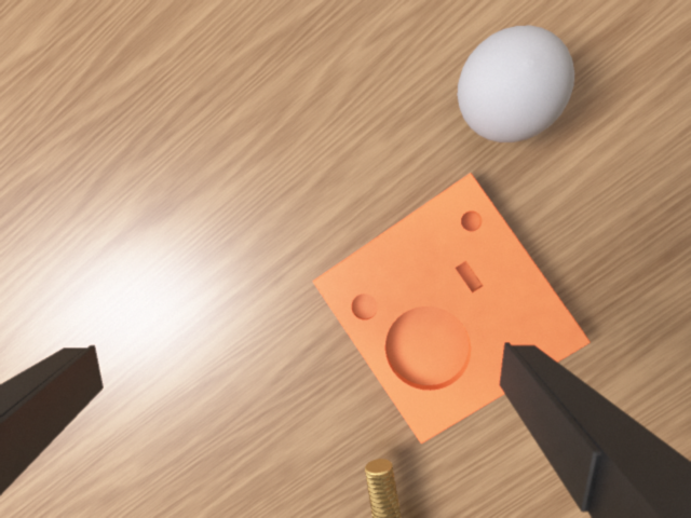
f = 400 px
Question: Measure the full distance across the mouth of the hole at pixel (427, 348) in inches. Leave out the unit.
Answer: 1.4

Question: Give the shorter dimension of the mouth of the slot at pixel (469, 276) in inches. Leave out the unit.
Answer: 0.2

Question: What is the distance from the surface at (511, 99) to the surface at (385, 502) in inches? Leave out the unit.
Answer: 6.2

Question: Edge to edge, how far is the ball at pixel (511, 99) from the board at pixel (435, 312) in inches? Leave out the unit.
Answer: 0.5

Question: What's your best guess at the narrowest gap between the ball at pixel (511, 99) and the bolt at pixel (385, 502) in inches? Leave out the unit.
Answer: 5.4

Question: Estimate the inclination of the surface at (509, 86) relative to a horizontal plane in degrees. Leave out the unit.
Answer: 25

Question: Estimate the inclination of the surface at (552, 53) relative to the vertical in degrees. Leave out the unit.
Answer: 65

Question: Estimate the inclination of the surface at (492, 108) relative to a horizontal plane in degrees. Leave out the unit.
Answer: 51

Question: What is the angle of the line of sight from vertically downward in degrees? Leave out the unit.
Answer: 8

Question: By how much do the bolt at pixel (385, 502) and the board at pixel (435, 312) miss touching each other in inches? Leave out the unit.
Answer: 0.6

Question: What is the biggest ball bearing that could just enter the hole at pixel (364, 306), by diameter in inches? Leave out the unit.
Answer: 0.4

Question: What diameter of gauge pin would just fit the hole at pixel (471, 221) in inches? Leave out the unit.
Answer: 0.3

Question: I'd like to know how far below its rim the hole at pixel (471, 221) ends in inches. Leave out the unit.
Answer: 0.2

